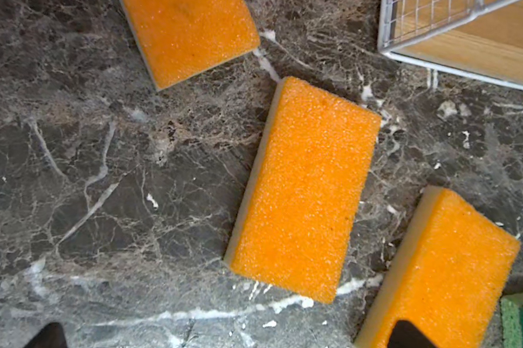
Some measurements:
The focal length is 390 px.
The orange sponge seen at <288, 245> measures 7.1 centimeters across.
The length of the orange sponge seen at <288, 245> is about 11.4 centimeters.
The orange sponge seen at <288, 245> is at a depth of 23.5 centimeters.
